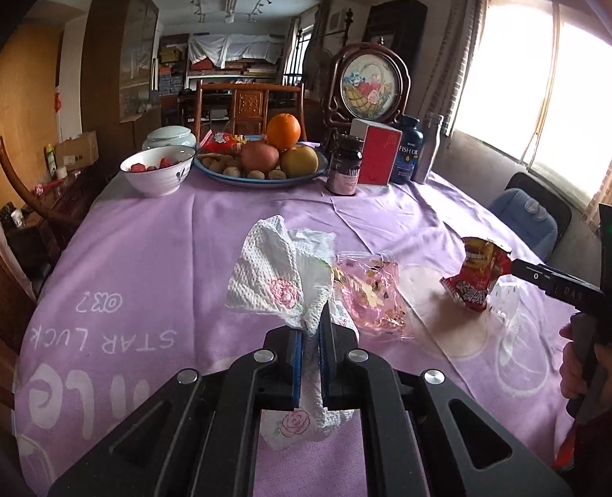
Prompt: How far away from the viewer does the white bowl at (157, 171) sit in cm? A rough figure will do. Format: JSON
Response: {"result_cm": 33}

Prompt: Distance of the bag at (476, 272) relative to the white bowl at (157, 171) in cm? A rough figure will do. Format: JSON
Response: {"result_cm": 49}

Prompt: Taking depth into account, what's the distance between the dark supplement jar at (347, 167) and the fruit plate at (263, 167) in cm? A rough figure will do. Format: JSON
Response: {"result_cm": 16}

